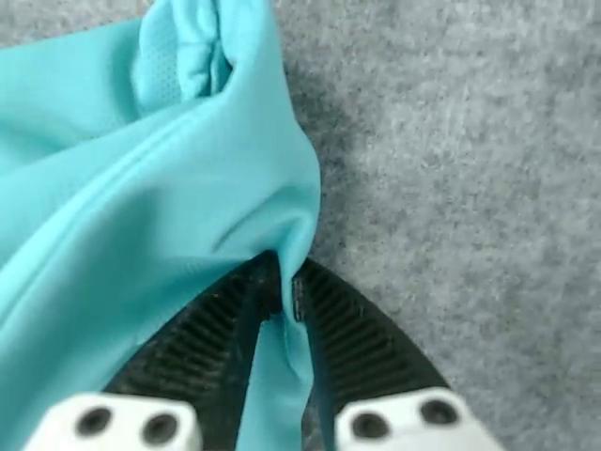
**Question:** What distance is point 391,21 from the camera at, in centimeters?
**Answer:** Roughly 11.5 centimeters.

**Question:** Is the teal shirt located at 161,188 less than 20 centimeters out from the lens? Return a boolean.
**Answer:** True

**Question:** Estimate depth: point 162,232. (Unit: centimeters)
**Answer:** The camera is 11.7 centimeters from point 162,232.

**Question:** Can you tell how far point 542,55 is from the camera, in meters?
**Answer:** It's 0.114 meters away.

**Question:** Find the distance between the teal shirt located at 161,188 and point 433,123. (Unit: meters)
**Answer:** Approximately 0.075 meters.

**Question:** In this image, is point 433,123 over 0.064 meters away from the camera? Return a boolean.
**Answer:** True

